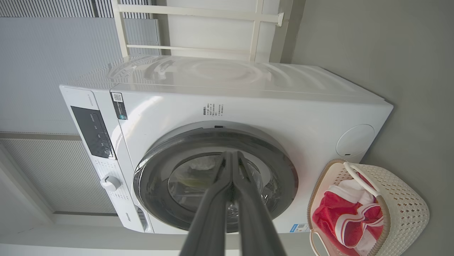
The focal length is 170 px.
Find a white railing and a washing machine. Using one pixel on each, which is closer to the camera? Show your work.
White railing: pixel (257, 17), depth ≈ 92.5 cm
Washing machine: pixel (167, 110), depth ≈ 38.0 cm
Depths: 38.0 < 92.5
Answer: washing machine
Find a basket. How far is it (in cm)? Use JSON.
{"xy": [404, 206], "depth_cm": 31.4}
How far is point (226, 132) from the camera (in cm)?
37.3
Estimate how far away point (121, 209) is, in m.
0.58
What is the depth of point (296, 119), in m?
0.39
